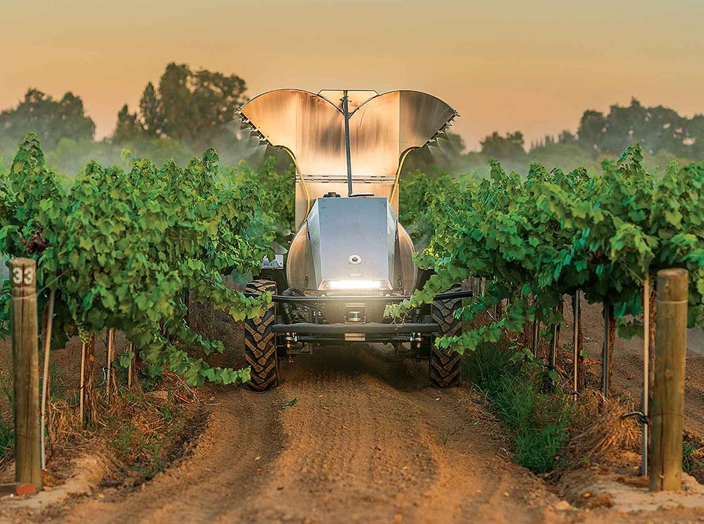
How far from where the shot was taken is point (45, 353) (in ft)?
24.9

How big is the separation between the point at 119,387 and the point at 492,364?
4.44 meters

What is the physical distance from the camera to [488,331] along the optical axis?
872 centimetres

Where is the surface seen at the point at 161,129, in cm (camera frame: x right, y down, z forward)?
(-1407, -979, 7744)

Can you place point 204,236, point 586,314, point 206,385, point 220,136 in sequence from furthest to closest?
point 220,136 → point 586,314 → point 206,385 → point 204,236

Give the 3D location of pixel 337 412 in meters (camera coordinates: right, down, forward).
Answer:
(-0.14, 1.46, 10.14)

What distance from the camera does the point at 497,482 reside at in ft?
24.9

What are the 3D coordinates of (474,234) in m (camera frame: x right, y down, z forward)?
(1.07, -0.24, 9.14)

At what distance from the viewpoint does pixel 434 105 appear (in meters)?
13.6

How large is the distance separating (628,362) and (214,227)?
276 inches

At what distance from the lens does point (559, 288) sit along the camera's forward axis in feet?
28.1

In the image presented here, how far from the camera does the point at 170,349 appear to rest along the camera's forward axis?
8.38 metres

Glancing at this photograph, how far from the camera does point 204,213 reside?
9125 millimetres

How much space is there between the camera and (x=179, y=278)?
26.3 feet

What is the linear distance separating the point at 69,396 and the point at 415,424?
3268 millimetres

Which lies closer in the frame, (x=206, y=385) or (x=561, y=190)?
(x=561, y=190)

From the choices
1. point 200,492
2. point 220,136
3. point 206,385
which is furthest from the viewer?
point 220,136

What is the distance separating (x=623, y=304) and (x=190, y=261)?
3388mm

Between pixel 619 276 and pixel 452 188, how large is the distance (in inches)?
442

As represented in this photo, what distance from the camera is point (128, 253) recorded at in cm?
745

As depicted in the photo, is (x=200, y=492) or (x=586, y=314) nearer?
(x=200, y=492)

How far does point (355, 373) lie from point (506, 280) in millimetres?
3349

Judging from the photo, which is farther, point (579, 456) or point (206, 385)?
point (206, 385)
